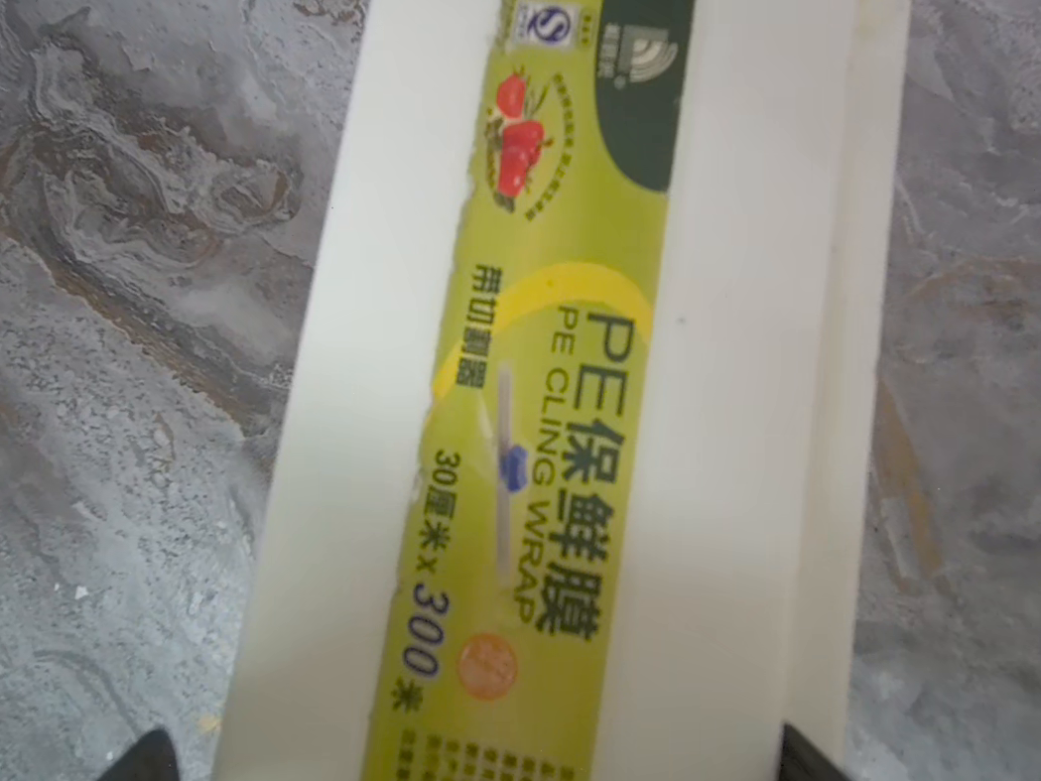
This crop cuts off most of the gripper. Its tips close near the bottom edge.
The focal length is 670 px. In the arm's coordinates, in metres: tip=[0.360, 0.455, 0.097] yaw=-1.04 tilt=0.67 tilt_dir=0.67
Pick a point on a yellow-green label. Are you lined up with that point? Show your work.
Yellow-green label: pixel (537, 419)
Where the gripper would land if lowered straight down: (476, 769)
Gap right in the picture ≈ 0.009 m
Gap up in the picture ≈ 0.046 m
Picture right, in the arm's axes = (cos(yaw), sin(yaw)) = (cos(-1.04), sin(-1.04)) = (0.506, -0.862)
Picture up, in the arm's axes = (-sin(yaw), cos(yaw)) = (0.862, 0.506)
Move = gap right × picture right + gap up × picture up = 0.009 × (0.506, -0.862) + 0.046 × (0.862, 0.506) = (0.044, 0.016) m
Target = tip + move = (0.360, 0.455) + (0.044, 0.016) = (0.404, 0.471) m
Length of the move = √(0.044² + 0.016²) = 0.047 m
Lined up (within 0.02 m)? 0.047 ≥ 0.02, so no
